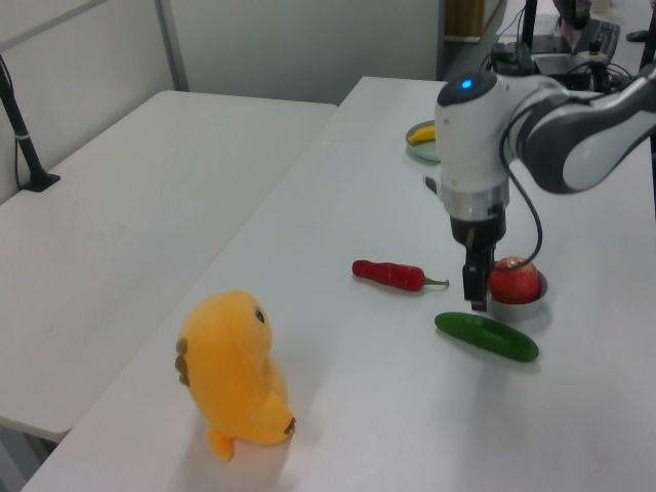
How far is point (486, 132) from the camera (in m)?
0.733
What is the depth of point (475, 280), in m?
0.852
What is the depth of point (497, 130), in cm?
73.9
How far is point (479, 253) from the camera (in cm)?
86.0
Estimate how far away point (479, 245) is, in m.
0.850
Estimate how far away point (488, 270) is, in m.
0.881
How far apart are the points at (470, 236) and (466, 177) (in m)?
0.100
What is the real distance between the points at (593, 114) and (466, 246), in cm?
25.0
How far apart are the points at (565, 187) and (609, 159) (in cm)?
5.4
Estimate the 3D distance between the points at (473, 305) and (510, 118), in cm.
28.4
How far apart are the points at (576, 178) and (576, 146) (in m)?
0.038
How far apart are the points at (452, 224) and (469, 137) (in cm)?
16.0
